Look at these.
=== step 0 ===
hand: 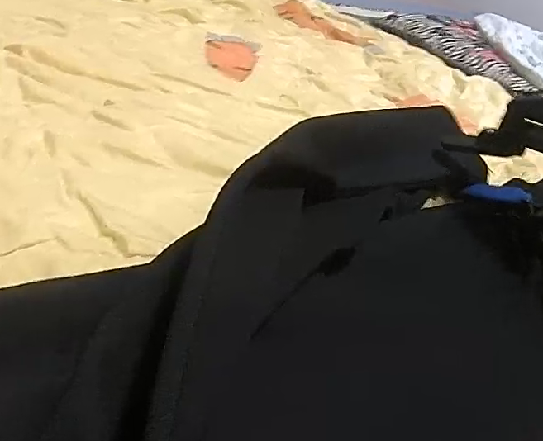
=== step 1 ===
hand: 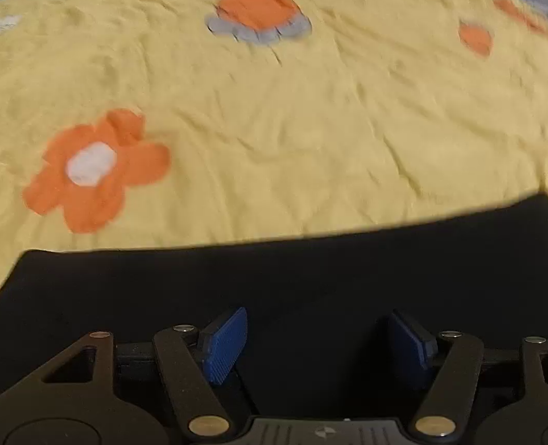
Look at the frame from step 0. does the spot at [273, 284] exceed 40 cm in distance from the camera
No
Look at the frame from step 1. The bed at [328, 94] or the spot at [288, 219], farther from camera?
Looks like the bed at [328, 94].
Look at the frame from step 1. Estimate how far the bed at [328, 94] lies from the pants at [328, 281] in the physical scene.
About 15.9 cm apart.
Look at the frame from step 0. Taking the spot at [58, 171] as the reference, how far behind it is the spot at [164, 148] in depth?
Close to 4.7 cm.
